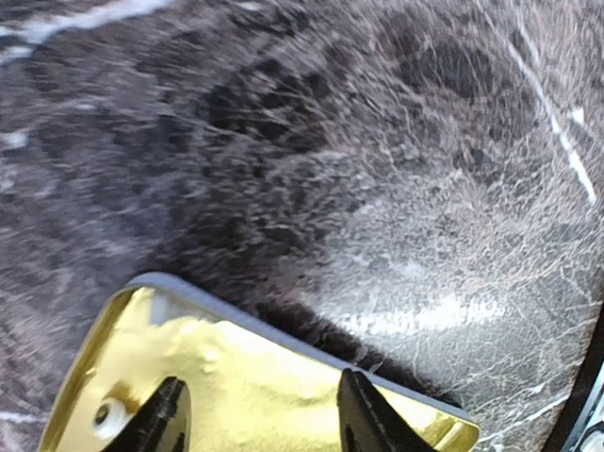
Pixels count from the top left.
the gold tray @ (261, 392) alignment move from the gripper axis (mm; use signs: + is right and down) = [-1, 34]
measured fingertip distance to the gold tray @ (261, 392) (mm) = 42
